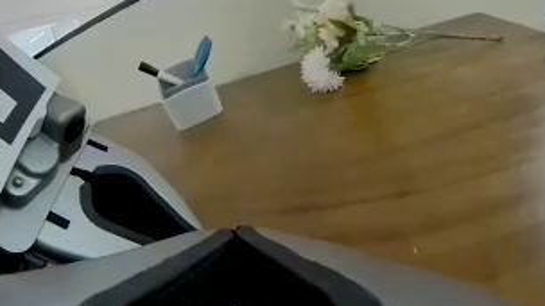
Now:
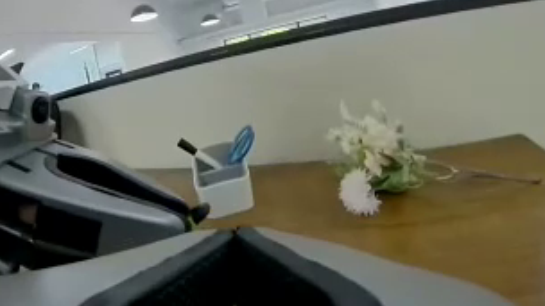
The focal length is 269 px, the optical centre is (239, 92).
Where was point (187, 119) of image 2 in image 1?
[145, 45]
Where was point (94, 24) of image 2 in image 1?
[47, 5]
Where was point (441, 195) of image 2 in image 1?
[403, 63]
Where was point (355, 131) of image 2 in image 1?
[308, 16]
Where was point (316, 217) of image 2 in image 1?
[283, 105]
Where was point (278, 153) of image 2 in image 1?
[241, 66]
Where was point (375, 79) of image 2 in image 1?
out of view
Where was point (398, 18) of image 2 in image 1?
out of view
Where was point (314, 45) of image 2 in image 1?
out of view
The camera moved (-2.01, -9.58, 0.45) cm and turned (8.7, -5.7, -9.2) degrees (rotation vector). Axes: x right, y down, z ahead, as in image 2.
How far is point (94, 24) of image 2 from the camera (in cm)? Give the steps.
Same point in image 1: (47, 5)
Lens distortion: too large to triangulate
Depth by eye ≈ 486.5 cm
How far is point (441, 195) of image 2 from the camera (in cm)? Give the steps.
Same point in image 1: (403, 63)
Lens distortion: too large to triangulate
Depth by eye ≈ 32.0 cm
